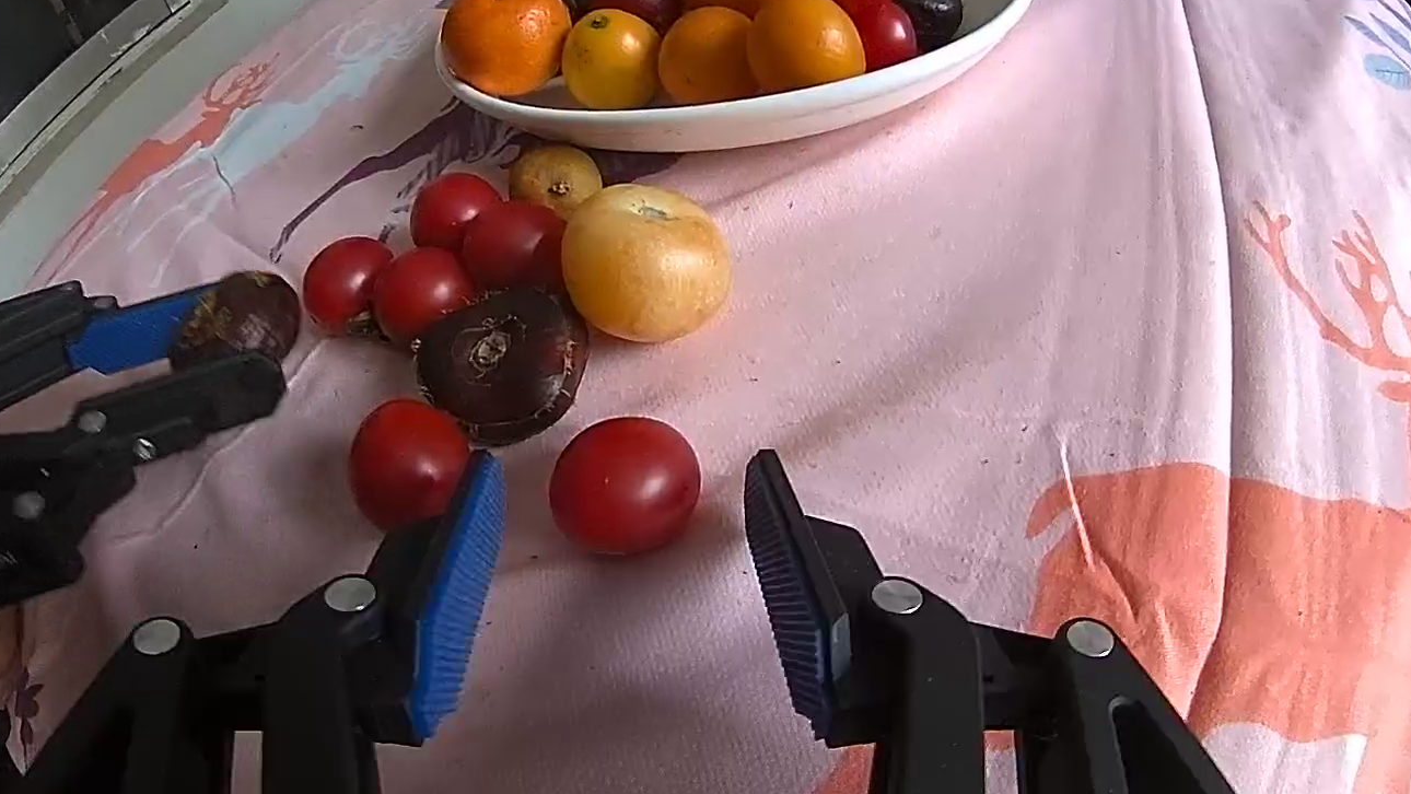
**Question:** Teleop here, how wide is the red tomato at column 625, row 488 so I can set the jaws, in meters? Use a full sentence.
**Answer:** A gripper closing on the red tomato at column 625, row 488 needs an opening of about 0.029 m.

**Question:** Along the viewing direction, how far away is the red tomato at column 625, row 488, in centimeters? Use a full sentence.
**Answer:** From the viewpoint of this photo, the red tomato at column 625, row 488 is 12.2 cm away.

